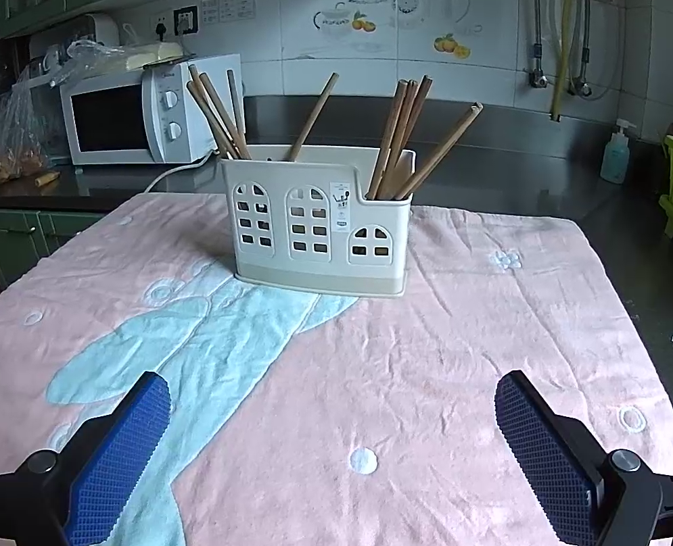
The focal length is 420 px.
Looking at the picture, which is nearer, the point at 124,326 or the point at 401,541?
the point at 401,541

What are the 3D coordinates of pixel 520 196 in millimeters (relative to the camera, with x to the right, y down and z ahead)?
(366, -150, 761)

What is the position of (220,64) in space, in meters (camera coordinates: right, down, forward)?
(-0.297, -0.536, 0.948)

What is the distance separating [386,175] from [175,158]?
0.721m

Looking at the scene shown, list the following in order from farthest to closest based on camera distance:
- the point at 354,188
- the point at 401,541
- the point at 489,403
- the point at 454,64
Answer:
the point at 454,64 > the point at 354,188 > the point at 489,403 > the point at 401,541

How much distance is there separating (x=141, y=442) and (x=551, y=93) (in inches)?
48.37

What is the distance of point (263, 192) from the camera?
413mm

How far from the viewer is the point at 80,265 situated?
510mm

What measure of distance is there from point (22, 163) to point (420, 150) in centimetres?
118.8

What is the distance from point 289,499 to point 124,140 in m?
0.981

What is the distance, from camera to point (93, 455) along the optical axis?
0.069 m

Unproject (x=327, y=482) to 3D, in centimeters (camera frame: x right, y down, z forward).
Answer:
(-0.6, 14.4, 26.1)

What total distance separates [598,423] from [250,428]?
0.931ft

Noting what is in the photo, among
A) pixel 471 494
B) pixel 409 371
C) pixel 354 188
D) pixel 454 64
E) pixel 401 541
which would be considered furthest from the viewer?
pixel 454 64

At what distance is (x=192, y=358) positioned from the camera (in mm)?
364

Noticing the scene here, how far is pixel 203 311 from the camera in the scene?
429mm

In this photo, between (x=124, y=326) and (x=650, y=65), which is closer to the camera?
(x=124, y=326)

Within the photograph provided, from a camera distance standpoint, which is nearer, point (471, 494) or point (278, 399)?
point (471, 494)

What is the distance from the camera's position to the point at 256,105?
1172mm

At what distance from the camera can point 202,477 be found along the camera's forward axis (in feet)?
0.853

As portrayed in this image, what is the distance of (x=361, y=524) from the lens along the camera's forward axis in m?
0.232

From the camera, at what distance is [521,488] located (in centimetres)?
24.2
